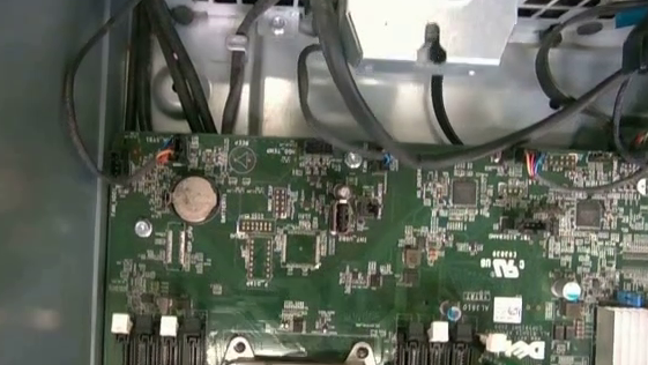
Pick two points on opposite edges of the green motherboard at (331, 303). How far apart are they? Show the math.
Real size ≈ 22.5 cm
Edge pixels: (106, 296), (596, 313)
Apparent size = √((596 − 106)² + (313 − 296)²) = 490 px
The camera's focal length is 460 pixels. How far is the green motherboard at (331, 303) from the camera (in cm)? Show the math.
Distance = focal length × real size ÷ apparent size = 460 × 22.5 ÷ 490 = 21.1 cm
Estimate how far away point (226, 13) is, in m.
0.223
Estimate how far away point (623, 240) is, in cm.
20.9
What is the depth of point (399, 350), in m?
0.208
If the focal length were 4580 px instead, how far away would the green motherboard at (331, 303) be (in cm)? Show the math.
Distance = focal length × real size ÷ apparent size = 4580 × 22.5 ÷ 490 = 210.3 cm
